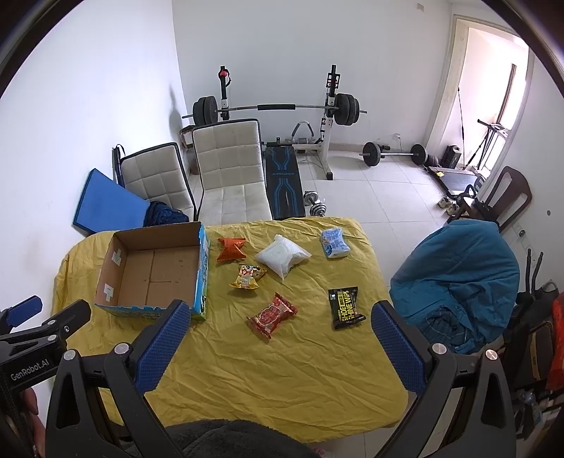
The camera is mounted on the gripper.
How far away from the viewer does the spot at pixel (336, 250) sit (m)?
Around 0.696m.
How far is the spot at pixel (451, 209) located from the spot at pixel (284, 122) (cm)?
Around 200.7cm.
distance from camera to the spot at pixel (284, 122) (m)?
Around 1.946m.
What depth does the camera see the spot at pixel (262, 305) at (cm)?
Around 58.5cm.
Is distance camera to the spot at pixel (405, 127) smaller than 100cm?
No.
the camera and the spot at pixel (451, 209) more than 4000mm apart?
No.
